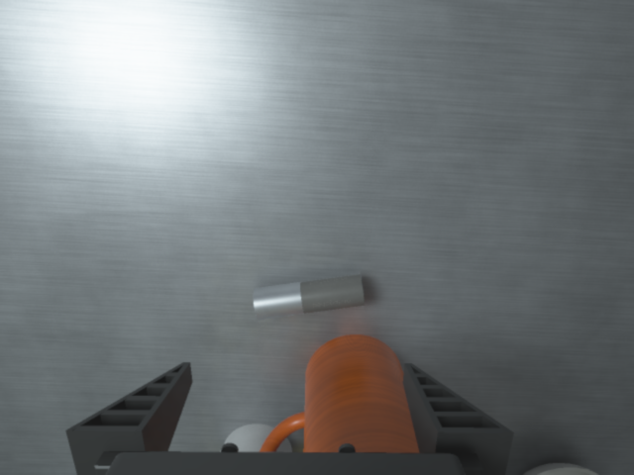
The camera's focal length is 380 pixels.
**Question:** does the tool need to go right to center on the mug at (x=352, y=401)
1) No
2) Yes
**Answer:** 2)

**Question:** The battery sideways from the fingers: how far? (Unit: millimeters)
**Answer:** 3mm to the right

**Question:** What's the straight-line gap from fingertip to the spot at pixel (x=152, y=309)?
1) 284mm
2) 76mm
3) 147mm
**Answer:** 3)

